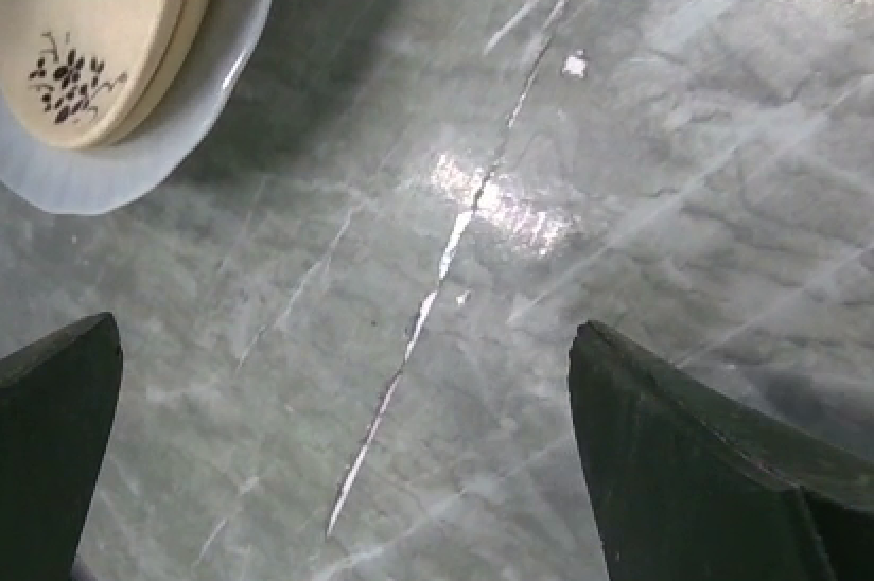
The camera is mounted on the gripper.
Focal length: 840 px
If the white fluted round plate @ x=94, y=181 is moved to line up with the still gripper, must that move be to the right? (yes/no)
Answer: yes
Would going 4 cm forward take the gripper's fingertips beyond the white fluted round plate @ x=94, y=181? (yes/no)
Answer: no
